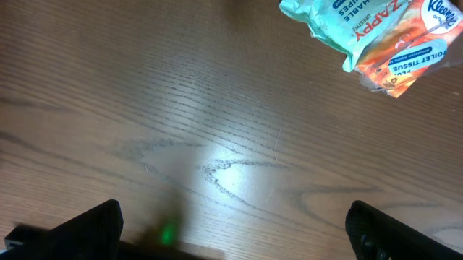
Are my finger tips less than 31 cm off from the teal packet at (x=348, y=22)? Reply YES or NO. YES
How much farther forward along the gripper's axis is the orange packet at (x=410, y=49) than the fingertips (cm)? About 12.4 cm
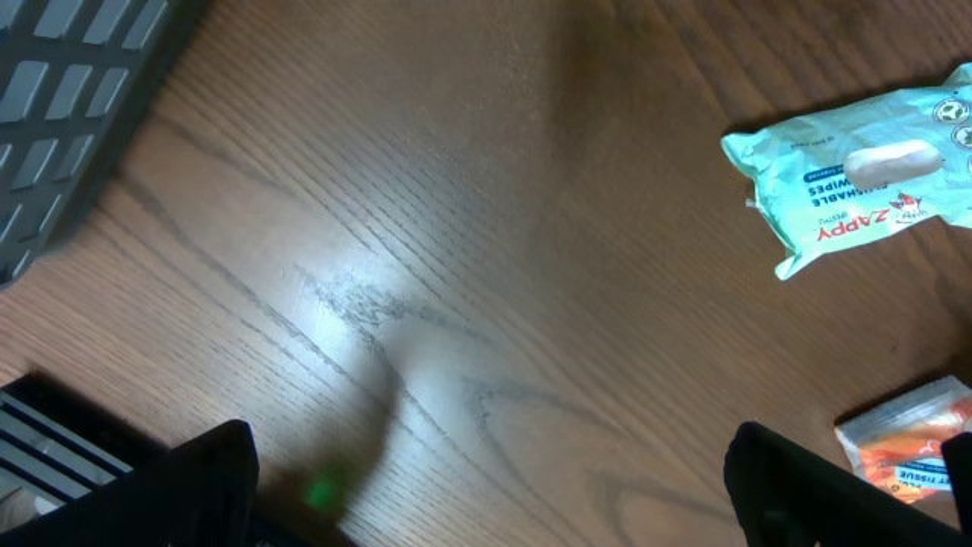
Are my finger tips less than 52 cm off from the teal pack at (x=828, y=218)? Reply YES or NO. YES
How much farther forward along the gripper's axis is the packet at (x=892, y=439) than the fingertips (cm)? About 14.9 cm
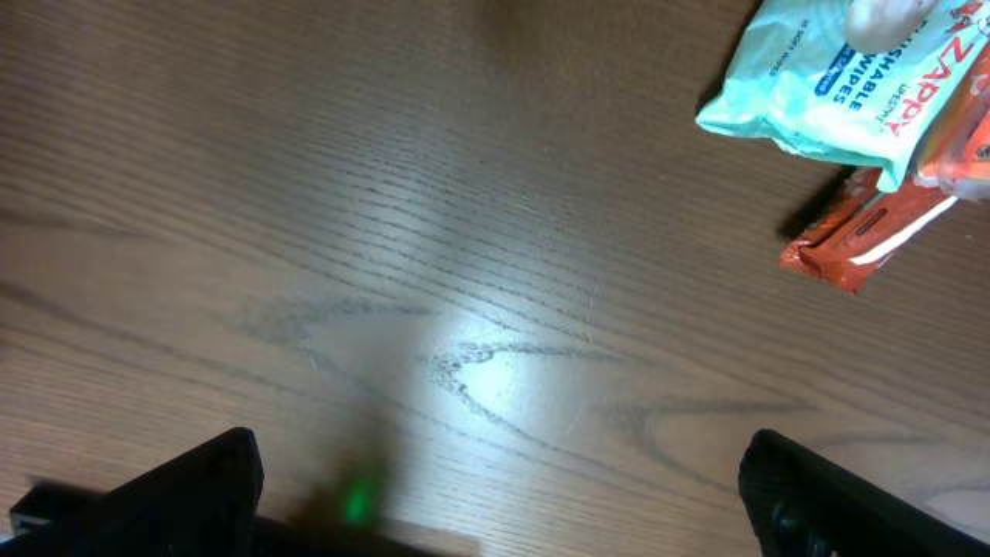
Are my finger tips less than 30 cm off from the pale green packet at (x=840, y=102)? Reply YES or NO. YES
